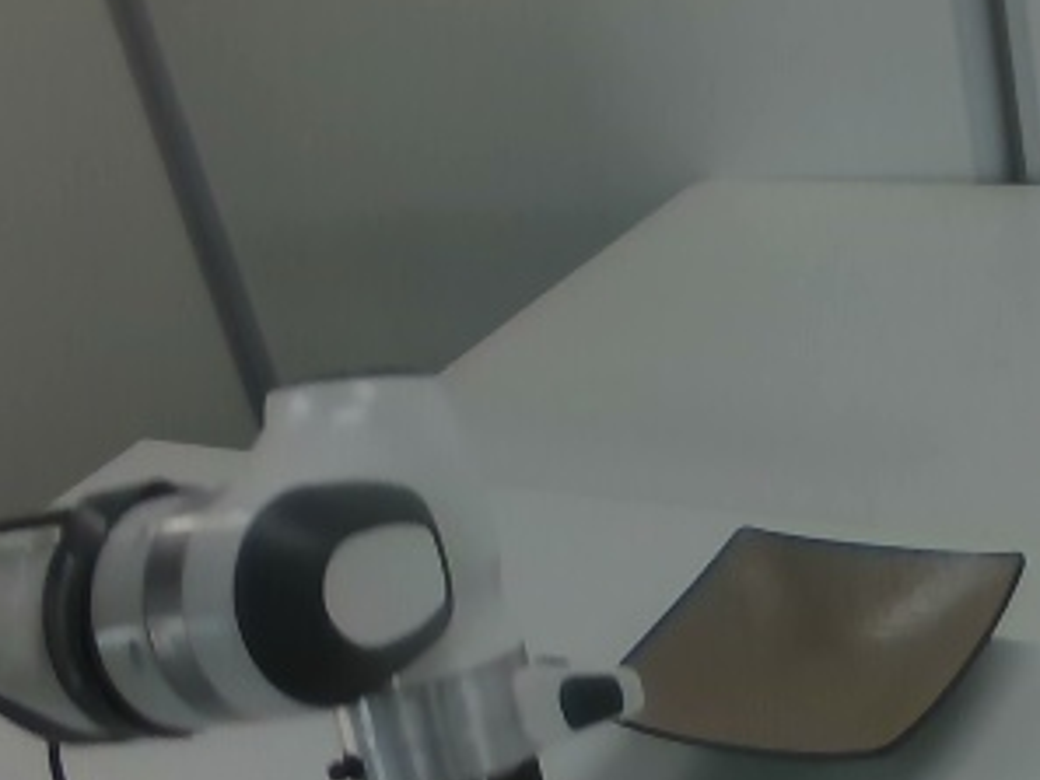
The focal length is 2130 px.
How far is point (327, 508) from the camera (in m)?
0.810
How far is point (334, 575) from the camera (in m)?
0.804
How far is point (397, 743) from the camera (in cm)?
89.3
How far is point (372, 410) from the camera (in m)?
0.863
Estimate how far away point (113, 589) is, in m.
0.812
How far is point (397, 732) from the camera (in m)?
0.891
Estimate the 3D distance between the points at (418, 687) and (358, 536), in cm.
9.4
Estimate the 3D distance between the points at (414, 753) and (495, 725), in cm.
3.6
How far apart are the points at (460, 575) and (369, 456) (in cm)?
6.7
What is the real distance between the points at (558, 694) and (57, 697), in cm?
20.7
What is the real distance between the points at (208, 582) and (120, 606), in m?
0.044
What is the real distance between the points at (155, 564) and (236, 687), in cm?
5.5
